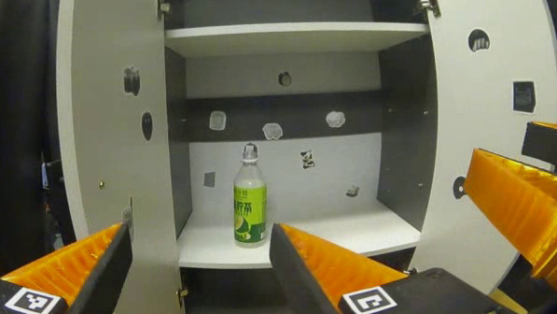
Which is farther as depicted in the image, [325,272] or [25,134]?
[25,134]

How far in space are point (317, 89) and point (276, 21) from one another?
0.204m

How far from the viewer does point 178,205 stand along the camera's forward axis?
1.862 feet

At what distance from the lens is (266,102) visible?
677 mm

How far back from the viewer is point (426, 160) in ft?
1.696

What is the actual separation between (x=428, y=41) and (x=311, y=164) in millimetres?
414

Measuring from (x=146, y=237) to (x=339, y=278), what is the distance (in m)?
0.295

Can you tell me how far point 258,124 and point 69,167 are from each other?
52.5 centimetres

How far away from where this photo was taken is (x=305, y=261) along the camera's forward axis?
127 millimetres

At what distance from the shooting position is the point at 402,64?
0.572 meters

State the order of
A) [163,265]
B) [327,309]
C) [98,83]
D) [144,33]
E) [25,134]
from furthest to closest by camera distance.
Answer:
[25,134], [163,265], [144,33], [98,83], [327,309]

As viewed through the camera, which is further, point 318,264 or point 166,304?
point 166,304

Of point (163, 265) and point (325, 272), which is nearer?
point (325, 272)

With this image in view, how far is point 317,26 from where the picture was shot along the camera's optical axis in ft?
1.401

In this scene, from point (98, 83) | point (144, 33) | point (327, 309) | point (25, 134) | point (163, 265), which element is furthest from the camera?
point (25, 134)

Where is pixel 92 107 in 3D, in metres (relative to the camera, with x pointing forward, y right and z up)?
(0.203, -0.148, 0.041)

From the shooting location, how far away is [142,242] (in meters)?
0.316

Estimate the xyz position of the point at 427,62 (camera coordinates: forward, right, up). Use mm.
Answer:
(470, 282, 171)

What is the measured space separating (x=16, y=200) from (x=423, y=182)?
0.892 meters

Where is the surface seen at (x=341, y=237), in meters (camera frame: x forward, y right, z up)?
(0.590, 0.137, -0.190)

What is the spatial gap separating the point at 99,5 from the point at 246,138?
516 mm

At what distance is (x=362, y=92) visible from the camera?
0.700 meters

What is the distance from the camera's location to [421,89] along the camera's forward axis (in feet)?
1.684
